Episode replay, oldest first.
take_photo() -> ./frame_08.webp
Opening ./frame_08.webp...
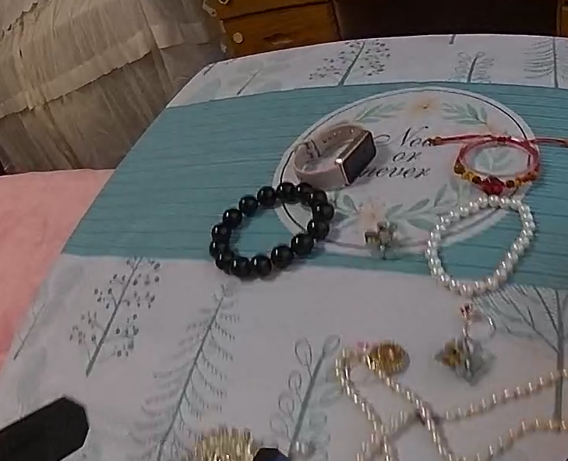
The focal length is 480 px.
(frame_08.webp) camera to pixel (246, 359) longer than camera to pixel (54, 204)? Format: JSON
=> {"estimate": false}
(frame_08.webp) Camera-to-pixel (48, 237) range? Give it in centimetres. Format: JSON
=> {"estimate_cm": 79.3}
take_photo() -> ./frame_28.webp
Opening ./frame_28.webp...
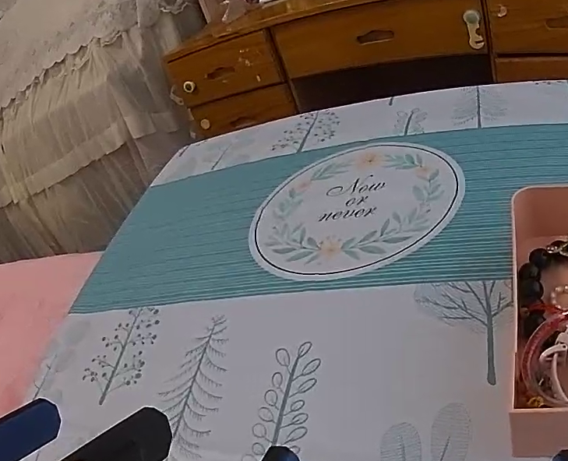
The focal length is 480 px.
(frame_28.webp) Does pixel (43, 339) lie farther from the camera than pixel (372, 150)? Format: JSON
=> {"estimate": true}
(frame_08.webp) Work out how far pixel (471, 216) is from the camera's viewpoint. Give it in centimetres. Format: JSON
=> {"estimate_cm": 29.6}
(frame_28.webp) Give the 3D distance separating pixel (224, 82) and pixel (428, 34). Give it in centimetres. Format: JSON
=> {"estimate_cm": 54.6}
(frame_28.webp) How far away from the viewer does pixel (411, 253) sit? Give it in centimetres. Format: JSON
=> {"estimate_cm": 35.8}
